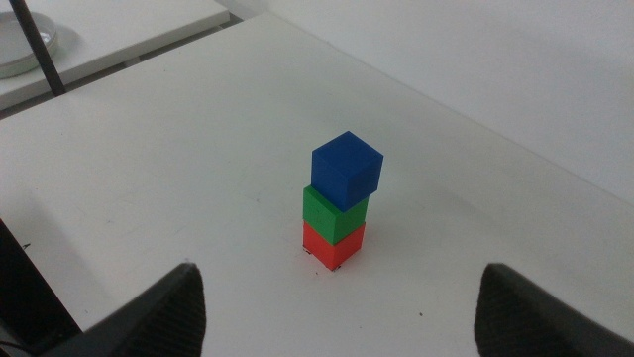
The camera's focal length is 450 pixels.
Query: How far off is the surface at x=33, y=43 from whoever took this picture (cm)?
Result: 64.2 cm
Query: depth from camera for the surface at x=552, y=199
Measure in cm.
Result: 60.9 cm
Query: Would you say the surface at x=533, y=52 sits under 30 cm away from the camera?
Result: no
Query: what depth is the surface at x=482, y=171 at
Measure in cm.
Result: 63.9 cm
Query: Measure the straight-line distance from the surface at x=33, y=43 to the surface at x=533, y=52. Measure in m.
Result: 0.690 m
